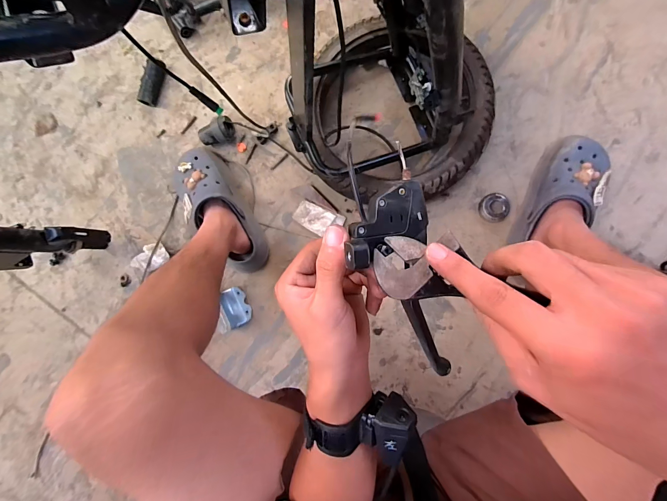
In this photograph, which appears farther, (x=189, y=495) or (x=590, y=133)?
(x=590, y=133)

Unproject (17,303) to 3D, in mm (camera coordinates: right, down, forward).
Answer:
(-675, 112, 677)

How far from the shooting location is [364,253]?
0.20 metres

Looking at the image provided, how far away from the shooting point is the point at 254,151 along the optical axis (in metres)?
0.67

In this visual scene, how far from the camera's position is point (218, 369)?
25.14 inches

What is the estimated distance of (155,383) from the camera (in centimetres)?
26.5

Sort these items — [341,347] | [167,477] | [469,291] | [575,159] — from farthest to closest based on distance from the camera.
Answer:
[575,159] → [167,477] → [341,347] → [469,291]

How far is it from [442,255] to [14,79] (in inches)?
41.42

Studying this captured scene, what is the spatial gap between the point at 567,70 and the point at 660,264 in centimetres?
39.8

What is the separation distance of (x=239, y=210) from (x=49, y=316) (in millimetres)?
472

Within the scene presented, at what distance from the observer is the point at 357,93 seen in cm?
65.3

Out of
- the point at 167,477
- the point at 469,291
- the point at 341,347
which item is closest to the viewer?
the point at 469,291

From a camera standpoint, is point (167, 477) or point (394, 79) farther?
point (394, 79)

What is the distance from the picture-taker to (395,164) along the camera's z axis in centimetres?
61.6

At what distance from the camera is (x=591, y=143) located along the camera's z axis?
0.55m

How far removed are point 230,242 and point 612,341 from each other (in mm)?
543

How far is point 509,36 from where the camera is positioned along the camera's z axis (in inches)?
24.75

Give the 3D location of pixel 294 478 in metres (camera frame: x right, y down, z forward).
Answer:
(-0.040, 0.233, 0.325)

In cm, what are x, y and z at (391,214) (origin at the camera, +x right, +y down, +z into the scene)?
(4.1, -2.5, 22.0)

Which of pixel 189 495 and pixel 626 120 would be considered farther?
pixel 626 120

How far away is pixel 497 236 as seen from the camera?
60.6 cm

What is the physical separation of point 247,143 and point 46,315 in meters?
0.56

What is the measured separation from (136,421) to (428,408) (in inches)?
20.01
